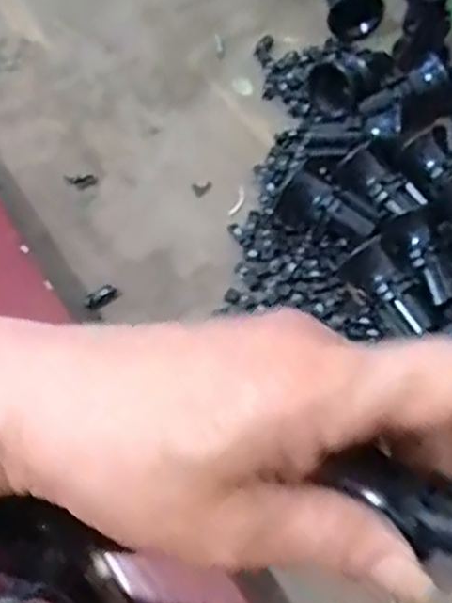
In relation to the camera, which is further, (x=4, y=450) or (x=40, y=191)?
(x=40, y=191)

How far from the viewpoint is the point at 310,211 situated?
1.139 feet

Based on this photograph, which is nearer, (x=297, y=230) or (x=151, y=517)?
(x=151, y=517)

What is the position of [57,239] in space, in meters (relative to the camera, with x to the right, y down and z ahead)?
(-0.085, -0.031, 0.377)

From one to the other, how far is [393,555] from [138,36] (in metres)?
0.345

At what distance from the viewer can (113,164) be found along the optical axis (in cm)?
40.3

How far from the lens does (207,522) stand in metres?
0.183

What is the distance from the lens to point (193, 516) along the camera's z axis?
18.2 cm

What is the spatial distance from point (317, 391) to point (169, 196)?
233mm

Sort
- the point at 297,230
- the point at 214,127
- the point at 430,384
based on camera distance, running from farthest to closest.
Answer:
the point at 214,127 > the point at 297,230 > the point at 430,384

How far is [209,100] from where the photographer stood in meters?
0.420

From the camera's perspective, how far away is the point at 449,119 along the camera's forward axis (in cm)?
39.5

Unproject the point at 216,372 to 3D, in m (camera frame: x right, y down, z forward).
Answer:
(-0.002, 0.018, 0.188)

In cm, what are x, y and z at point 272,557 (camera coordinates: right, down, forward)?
(1.2, 6.4, 19.0)

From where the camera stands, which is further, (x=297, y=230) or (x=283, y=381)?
(x=297, y=230)

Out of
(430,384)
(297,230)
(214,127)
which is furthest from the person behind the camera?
(214,127)

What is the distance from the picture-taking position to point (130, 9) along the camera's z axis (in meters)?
0.452

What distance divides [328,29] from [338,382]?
307 millimetres

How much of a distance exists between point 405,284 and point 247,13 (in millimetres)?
211

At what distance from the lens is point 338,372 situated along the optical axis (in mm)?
179

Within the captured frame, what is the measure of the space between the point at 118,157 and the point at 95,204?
1.32 inches

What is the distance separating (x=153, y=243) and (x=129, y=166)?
52 mm

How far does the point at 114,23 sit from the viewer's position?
0.447 m
